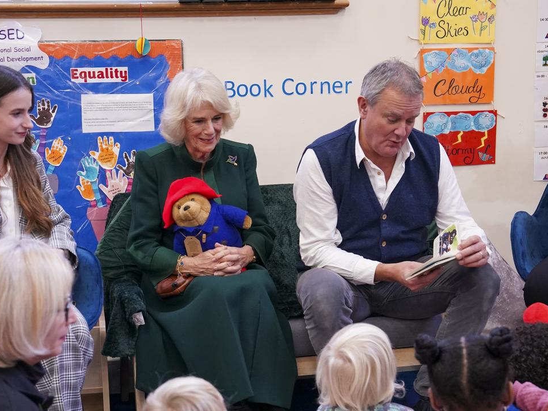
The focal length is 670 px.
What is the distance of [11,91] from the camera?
265cm

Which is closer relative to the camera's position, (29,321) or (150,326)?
(29,321)

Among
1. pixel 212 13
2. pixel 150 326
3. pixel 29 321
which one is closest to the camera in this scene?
pixel 29 321

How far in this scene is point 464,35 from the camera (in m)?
3.82

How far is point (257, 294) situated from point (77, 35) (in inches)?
67.5

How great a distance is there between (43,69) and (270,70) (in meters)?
1.19

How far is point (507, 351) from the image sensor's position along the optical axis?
1.69 meters

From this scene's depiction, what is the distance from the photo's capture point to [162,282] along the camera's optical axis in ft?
9.14

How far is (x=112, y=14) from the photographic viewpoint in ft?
11.2

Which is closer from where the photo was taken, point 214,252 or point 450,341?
point 450,341

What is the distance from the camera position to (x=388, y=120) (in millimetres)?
2767

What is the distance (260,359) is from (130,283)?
26.4 inches

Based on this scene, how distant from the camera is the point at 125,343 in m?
2.66

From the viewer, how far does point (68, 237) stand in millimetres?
2830

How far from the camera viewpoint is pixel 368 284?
9.36ft

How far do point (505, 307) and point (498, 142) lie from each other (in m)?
1.07

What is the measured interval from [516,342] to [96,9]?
2.52m

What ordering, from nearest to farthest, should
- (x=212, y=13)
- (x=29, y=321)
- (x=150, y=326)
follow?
(x=29, y=321) < (x=150, y=326) < (x=212, y=13)

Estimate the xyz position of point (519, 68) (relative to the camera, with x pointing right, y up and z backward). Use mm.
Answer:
(1416, 794, -3948)

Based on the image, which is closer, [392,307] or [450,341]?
[450,341]

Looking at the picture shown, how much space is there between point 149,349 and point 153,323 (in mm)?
106

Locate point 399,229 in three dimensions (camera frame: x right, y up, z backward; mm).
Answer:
(535, -104, -2896)

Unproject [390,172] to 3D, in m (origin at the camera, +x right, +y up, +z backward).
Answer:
(0.51, 0.14, -2.95)
